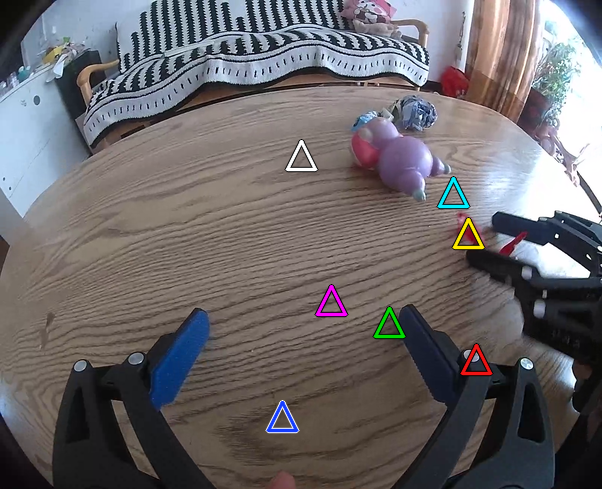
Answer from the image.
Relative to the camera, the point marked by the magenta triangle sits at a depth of twelve centimetres.
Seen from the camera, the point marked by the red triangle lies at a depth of six centimetres.
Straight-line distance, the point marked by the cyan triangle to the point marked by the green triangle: thirteen centimetres.
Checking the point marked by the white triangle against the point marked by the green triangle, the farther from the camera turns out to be the point marked by the white triangle.
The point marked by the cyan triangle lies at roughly seventeen centimetres from the camera.
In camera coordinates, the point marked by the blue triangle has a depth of nine centimetres.
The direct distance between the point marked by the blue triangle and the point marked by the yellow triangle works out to sixteen centimetres.
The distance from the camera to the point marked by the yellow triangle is thirteen centimetres.
